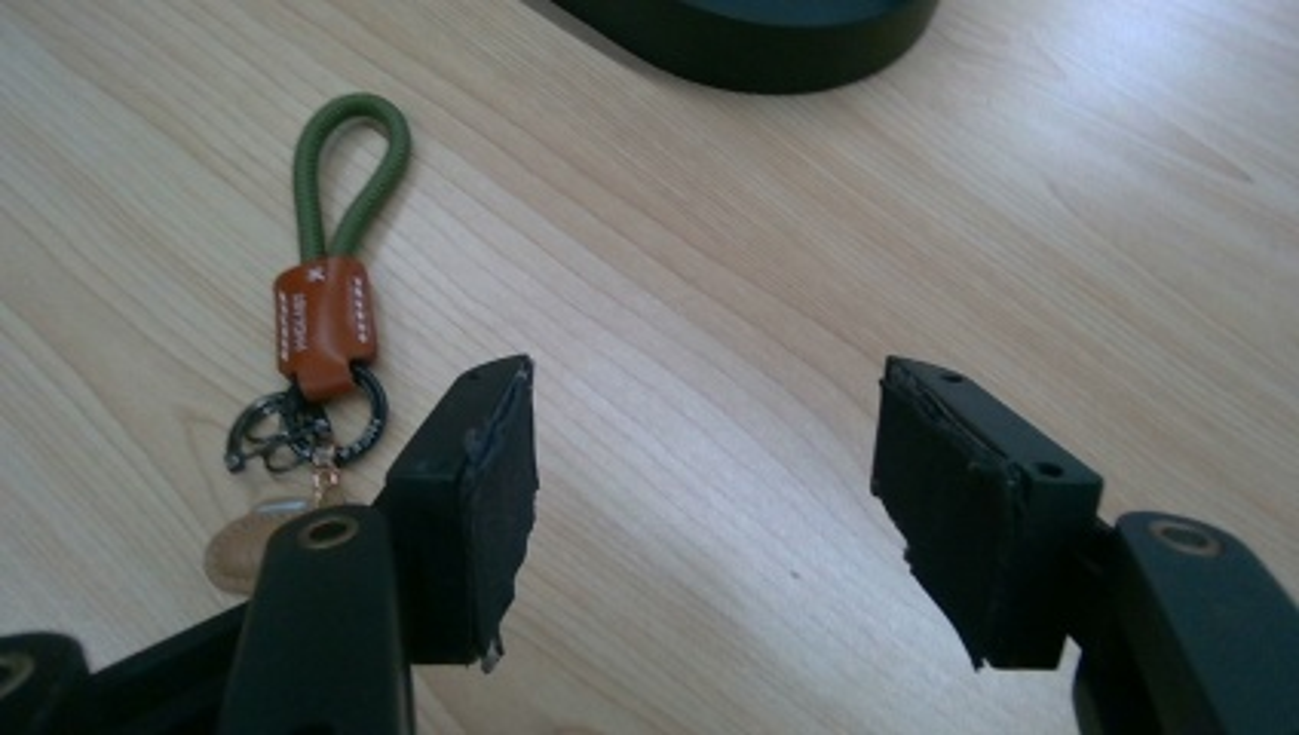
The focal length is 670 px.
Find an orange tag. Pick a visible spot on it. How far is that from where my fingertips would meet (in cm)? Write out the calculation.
Where the fingertips would meet: at (700, 418), depth ≈ 11.2 cm
Orange tag: at (326, 338), depth ≈ 17.6 cm
Forward = object depth − fingertip depth = 17.6 − 11.2 = 6.4 cm
Right of the fingertips ≈ -9.4 cm
Down from the fingertips ≈ -1.6 cm
Distance = √(forward² + right² + down²) = √(6.4² + (-9.4)² + (-1.6)²) = 11.5 cm
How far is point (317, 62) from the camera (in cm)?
22.6
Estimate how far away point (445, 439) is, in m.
0.077
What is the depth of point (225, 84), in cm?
22.0
